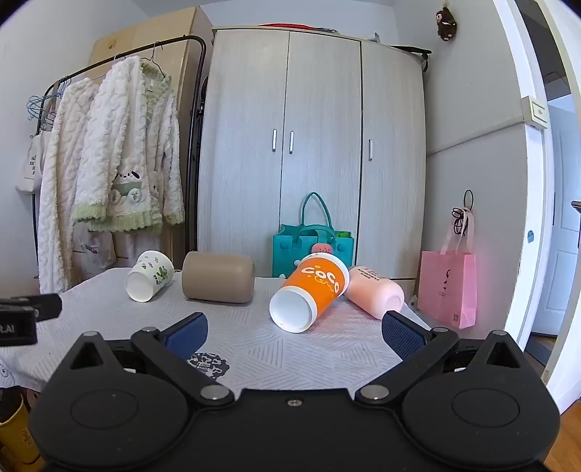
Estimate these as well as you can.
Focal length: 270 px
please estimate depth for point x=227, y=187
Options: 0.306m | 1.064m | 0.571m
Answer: 1.064m
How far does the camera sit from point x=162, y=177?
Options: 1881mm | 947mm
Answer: 947mm
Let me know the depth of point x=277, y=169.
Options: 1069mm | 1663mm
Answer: 1069mm
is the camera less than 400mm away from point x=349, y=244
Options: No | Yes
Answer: No
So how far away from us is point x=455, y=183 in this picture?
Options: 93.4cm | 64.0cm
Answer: 93.4cm
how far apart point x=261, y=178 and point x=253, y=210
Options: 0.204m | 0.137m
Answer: 0.137m
